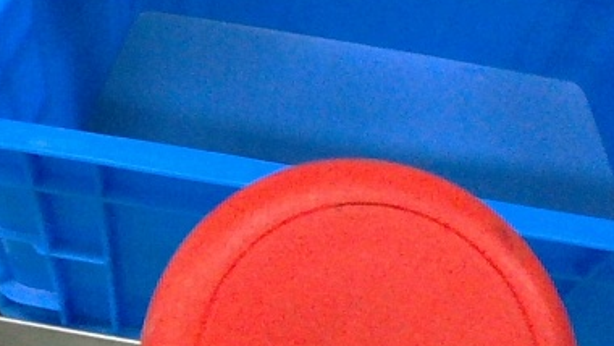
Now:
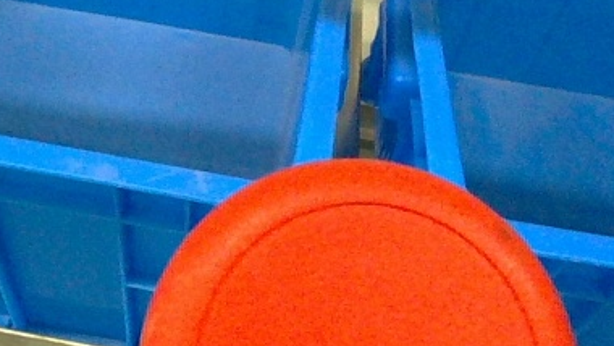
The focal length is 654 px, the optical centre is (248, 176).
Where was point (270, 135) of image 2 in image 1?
[596, 176]
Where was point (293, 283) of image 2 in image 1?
moved
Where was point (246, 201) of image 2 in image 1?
on the gripper
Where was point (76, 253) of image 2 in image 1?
out of view
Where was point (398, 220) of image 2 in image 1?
moved
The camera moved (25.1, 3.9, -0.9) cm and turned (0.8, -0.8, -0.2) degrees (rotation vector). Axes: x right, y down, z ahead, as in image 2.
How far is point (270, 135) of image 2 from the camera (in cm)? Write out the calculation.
Same point in image 1: (596, 176)
Lens distortion: small
Corrected for the turn = (596, 176) rotated by (-0.8, 0.8, 0.2) degrees = (608, 186)
Parallax in x = 608 - 270 = 338 px
Pixels from centre = 608 - 248 = 360 px
Depth = (focal length × move right - pixels from centre × move ahead) / parallax = (654 × 25.1 - 360 × (-0.9)) / 338 = (16415.4 - (-324)) / 338 = 16739.4 / 338 = 49.5 cm
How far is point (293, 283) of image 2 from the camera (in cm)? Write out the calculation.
Same point in image 1: it moved, so can't triangulate
Estimated depth ≈ 6.4 cm
